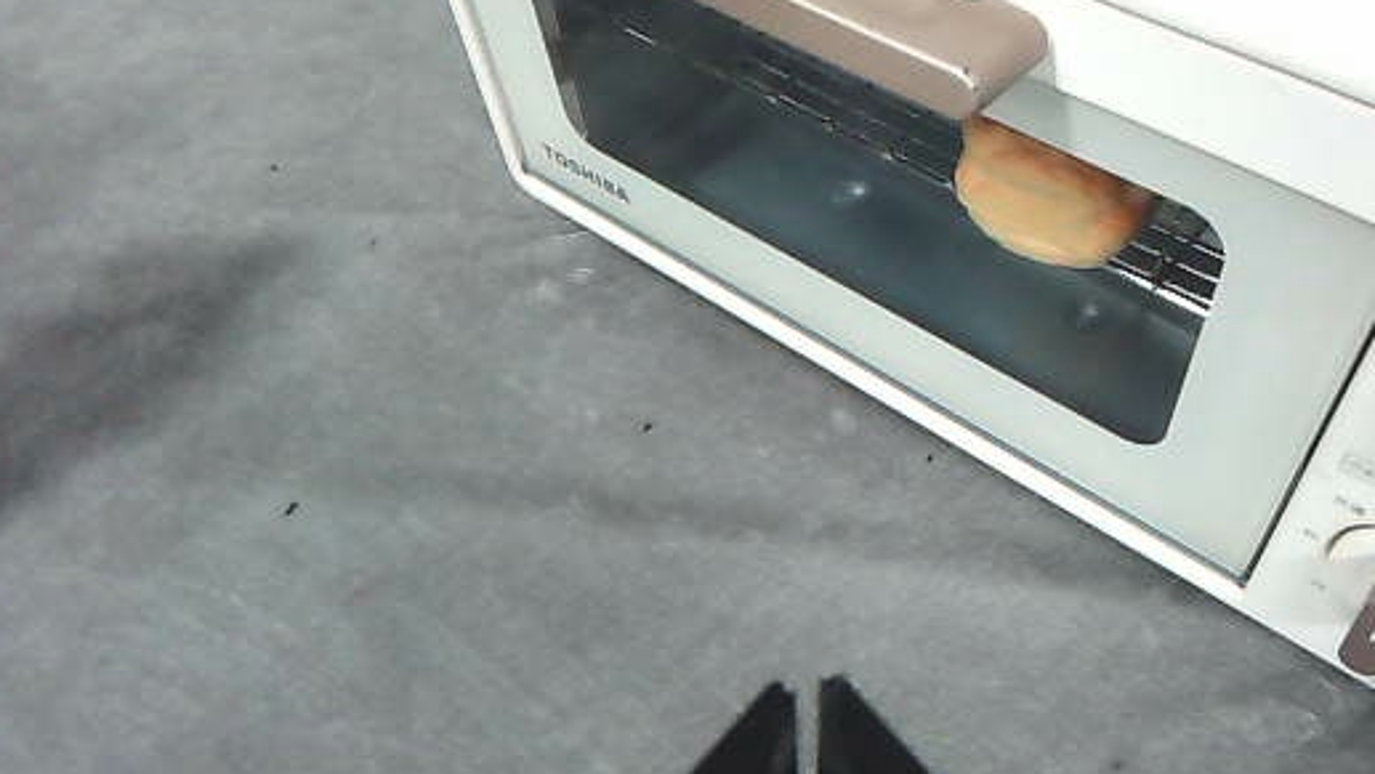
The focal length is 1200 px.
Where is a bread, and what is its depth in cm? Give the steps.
Location: (1035, 198)
Endpoints: (958, 165), (1125, 240)
Apparent size = √((1125 − 958)² + (240 − 165)²) = 183 px
True size ≈ 4.9 cm
Depth = focal length × true size ÷ apparent size = 1200 × 4.9 ÷ 183 = 32.1 cm
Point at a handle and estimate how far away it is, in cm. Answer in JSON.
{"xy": [942, 49], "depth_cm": 23.0}
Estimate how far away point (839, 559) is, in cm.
38.7
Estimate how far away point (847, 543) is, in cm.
39.0
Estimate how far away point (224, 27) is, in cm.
56.4
